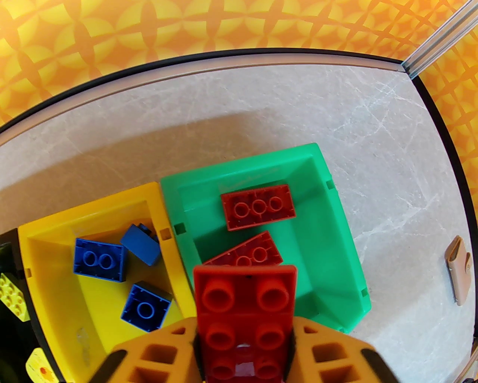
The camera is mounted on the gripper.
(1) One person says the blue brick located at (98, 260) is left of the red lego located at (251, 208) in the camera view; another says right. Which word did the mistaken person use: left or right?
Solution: Right.
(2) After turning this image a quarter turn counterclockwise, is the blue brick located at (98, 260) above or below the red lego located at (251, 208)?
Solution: Below.
